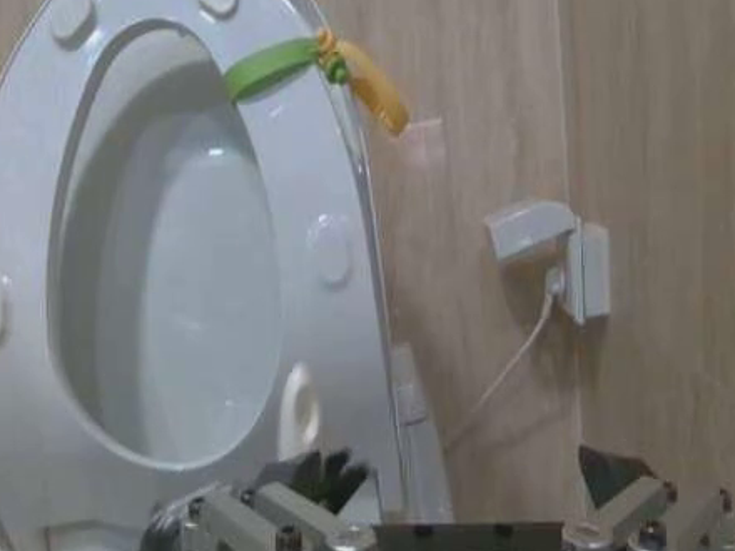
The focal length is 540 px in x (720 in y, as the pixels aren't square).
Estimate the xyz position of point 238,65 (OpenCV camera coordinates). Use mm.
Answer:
(-113, -139, 500)

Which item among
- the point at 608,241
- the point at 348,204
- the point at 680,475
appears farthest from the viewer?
the point at 608,241

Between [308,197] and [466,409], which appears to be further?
[466,409]

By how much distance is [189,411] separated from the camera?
0.558m

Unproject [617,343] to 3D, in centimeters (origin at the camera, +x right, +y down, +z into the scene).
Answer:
(36.4, 7.3, 74.7)

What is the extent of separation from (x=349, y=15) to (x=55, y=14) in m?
0.415

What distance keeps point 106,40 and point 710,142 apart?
0.577 metres

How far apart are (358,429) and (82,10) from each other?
1.221ft

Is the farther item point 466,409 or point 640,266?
point 466,409

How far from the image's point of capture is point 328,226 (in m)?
0.472

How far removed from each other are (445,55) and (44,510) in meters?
0.657

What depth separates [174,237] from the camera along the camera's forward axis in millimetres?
569

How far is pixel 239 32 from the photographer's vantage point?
0.505 m

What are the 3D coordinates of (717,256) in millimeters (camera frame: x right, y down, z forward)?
(352, -15, 504)

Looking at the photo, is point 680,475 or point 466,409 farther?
point 466,409

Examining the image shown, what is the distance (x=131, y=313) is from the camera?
1.843 ft

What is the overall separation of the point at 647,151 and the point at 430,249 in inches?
12.85

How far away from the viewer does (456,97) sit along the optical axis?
32.41 inches

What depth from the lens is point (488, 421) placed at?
0.821m

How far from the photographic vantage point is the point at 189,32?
0.517m

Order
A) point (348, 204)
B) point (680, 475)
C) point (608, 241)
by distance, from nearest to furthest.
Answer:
1. point (348, 204)
2. point (680, 475)
3. point (608, 241)

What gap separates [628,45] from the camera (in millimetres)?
672

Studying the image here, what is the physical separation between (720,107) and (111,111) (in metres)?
0.575
